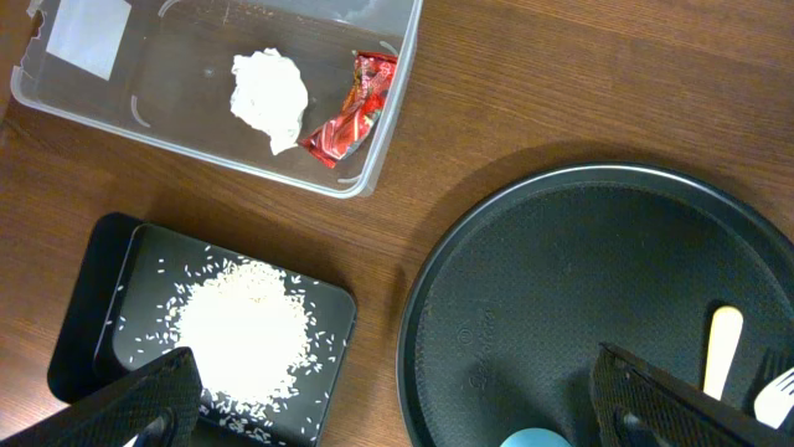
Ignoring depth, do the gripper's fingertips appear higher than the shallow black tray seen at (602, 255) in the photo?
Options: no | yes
no
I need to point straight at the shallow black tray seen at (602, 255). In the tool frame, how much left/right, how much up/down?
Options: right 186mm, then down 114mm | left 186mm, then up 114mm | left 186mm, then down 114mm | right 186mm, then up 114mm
right 186mm, then down 114mm
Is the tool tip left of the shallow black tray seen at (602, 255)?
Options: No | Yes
Yes
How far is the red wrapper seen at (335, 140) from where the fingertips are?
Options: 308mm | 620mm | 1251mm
308mm
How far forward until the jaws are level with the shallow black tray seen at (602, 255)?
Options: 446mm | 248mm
248mm
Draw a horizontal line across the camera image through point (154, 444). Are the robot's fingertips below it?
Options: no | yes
no
